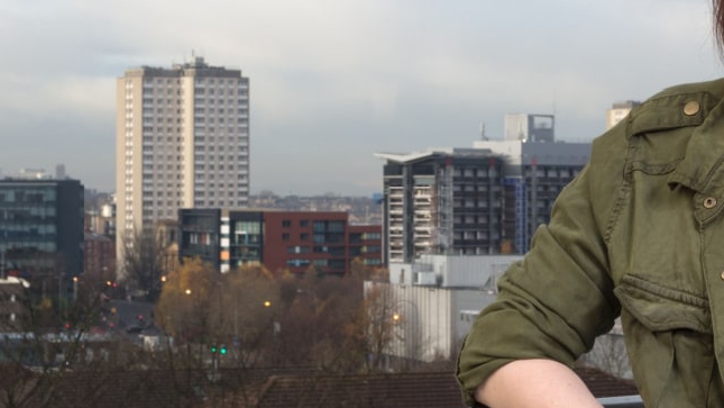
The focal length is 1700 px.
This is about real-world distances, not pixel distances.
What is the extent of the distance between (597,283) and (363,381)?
2240cm

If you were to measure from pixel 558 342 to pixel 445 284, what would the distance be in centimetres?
7157

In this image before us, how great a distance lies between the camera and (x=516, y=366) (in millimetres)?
2010

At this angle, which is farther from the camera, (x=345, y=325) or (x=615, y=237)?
(x=345, y=325)

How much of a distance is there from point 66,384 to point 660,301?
65.8ft

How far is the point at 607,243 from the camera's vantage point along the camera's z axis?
198 cm

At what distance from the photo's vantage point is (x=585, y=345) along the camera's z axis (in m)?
2.09

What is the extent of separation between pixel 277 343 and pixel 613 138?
169ft

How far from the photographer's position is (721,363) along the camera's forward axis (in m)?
1.83

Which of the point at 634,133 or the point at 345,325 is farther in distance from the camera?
the point at 345,325

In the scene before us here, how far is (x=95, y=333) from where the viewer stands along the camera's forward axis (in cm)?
2617

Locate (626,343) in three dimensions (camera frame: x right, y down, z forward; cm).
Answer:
(31, 16, 200)

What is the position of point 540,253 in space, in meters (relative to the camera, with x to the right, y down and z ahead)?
(0.21, 0.06, 2.04)

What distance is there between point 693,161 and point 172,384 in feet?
70.3

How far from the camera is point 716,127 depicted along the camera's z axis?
1.99 metres

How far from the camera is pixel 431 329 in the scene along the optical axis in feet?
224

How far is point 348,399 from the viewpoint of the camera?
78.1 feet

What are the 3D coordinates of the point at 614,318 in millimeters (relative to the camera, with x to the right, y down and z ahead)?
(308, 140, 2075)

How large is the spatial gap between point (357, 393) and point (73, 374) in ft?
13.7

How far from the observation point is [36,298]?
25120 millimetres
